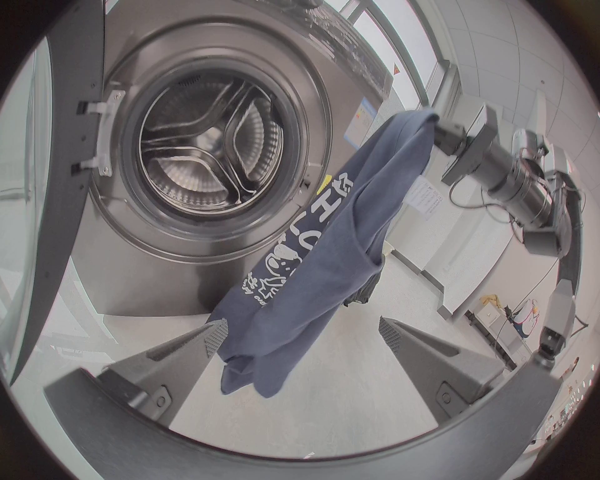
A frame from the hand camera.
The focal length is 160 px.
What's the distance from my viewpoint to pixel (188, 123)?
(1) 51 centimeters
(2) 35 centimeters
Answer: (2)
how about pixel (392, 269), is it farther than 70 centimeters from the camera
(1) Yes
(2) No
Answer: (1)
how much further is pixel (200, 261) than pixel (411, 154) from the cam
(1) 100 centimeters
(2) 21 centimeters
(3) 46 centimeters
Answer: (2)
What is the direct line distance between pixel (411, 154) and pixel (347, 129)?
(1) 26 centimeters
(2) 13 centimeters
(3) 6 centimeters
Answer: (1)
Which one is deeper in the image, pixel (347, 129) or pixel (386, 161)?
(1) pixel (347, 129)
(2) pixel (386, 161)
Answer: (1)
